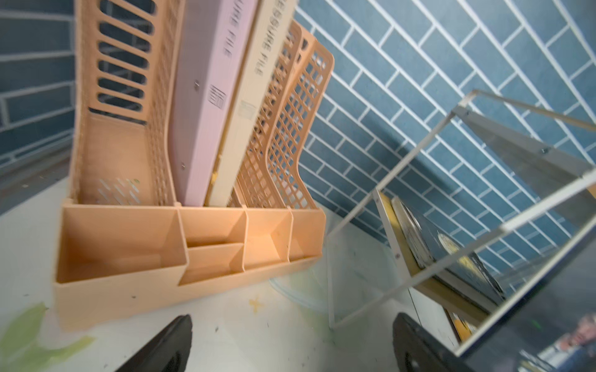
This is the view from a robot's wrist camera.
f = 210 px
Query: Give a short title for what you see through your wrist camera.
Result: Desk organizer beside a tiled wall
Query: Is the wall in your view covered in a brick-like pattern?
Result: Yes, the wall has a brick-like tile pattern with pale lines.
Query: Find the distance between the point at 206,96 and the camera. [centimetres] Roughly is fine.
Result: 16
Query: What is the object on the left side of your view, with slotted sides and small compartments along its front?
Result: It is a peach-colored plastic desk organizer.
Query: From the gripper's perspective, how far above or below its aim is the point at 206,96? [centimetres] Roughly is fine.
Result: up 8
Query: Lateral shift needed to align the end effector with the point at 206,96? [centimetres] Roughly is fine.
Result: left 7
